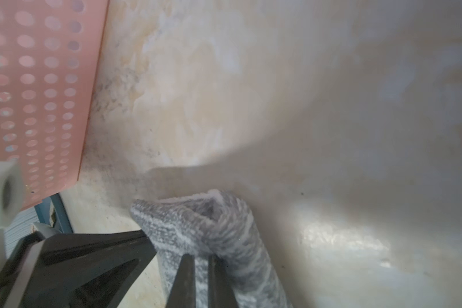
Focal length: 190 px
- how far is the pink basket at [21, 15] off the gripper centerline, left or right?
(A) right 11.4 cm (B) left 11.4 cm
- B
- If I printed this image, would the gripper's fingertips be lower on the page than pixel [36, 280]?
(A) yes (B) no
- B
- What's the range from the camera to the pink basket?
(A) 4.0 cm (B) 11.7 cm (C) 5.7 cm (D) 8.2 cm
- B
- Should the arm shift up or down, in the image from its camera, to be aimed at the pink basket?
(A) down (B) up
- B
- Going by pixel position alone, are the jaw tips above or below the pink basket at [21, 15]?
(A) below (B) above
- A
